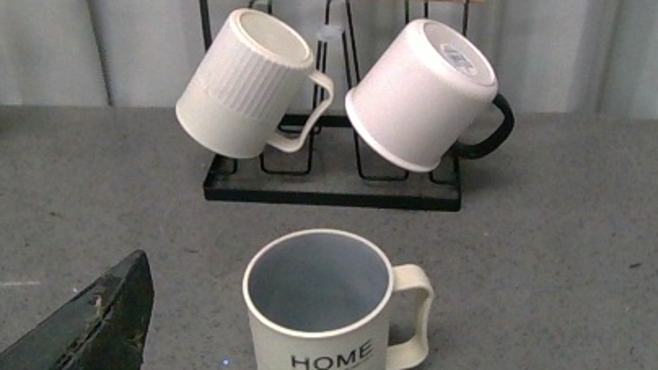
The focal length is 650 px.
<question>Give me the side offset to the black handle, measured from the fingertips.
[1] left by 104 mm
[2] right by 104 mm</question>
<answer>[2] right by 104 mm</answer>
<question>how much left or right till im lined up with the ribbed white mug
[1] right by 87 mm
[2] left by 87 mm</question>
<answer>[2] left by 87 mm</answer>
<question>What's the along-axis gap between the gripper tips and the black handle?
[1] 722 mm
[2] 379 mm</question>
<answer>[2] 379 mm</answer>
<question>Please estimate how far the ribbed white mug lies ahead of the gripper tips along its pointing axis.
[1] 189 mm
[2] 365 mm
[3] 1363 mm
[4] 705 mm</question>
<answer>[2] 365 mm</answer>
